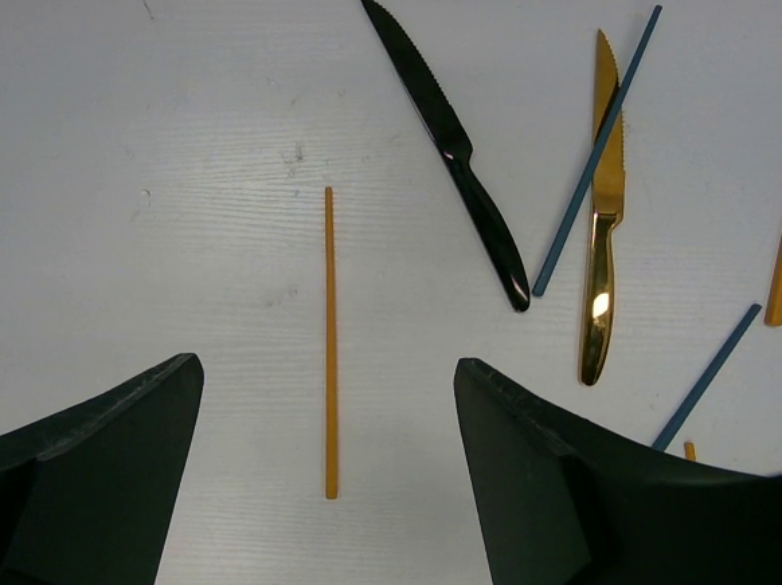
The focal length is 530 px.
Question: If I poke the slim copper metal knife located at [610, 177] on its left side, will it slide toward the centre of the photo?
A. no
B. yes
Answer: A

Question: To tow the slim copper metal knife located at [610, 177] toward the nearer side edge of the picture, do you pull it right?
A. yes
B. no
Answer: A

